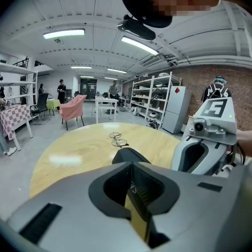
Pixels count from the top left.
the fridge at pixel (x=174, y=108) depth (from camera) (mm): 2004
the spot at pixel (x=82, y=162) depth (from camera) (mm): 188
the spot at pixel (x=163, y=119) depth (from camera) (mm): 2551
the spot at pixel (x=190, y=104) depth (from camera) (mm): 1973
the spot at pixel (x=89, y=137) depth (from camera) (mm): 310
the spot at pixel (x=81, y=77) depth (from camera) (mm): 4715
